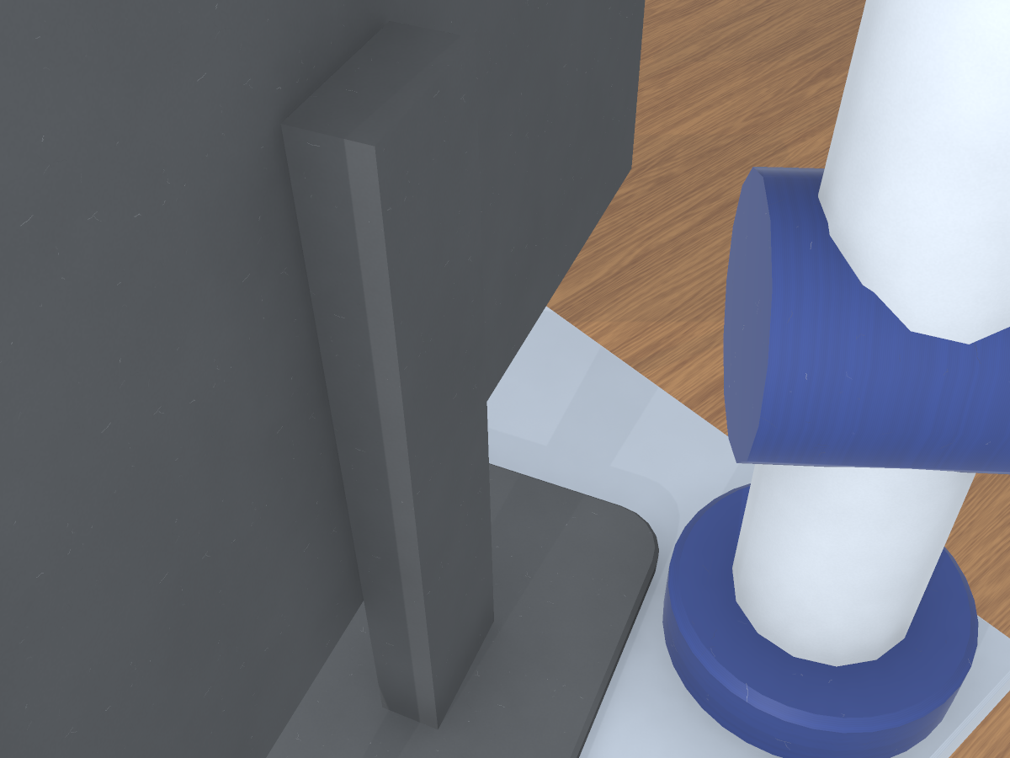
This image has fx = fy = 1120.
Of the surface at [936, 573] and the surface at [831, 295], the camera is closer to the surface at [831, 295].
Along the camera's viewing axis, the surface at [578, 180] is 51.1 cm out.
The distance between the lens and the surface at [684, 397] is 184.7 cm.
In this photo, of the surface at [505, 354] and the surface at [656, 419], the one closer to the camera is the surface at [505, 354].
The surface at [47, 678] sits 24.1 cm from the camera.
Measured in 3D, the distance from the surface at [936, 573] to the surface at [684, 397] is 138.7 cm.
